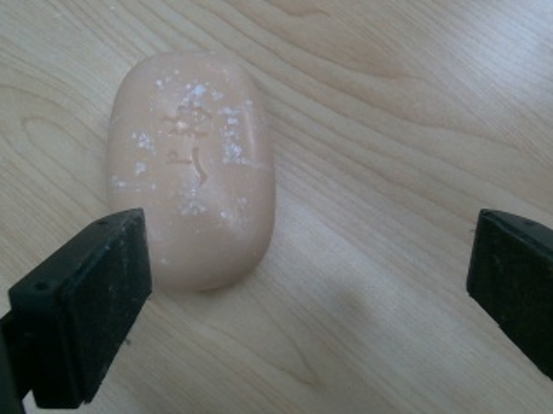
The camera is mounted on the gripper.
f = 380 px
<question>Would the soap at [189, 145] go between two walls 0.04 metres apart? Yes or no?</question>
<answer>no</answer>
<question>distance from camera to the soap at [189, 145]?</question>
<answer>approximately 0.124 metres</answer>
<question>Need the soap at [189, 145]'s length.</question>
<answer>approximately 0.084 metres</answer>
